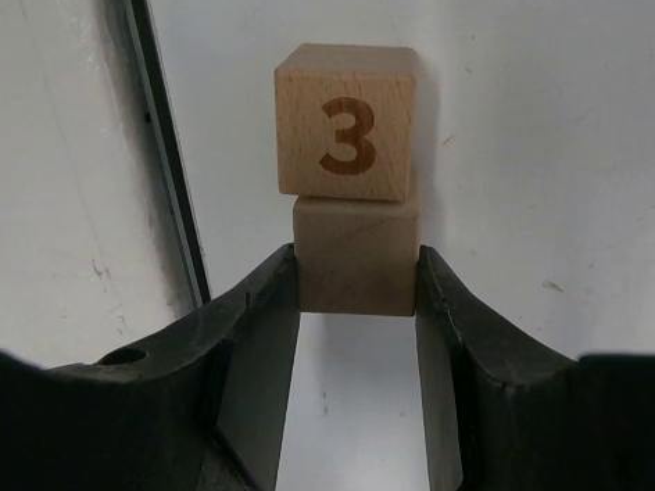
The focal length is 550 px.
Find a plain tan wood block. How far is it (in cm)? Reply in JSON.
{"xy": [355, 257], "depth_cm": 13.1}
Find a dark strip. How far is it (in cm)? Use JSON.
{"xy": [163, 124], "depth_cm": 15.3}
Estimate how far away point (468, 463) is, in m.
0.062
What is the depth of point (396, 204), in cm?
12.9
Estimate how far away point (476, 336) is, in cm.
8.5
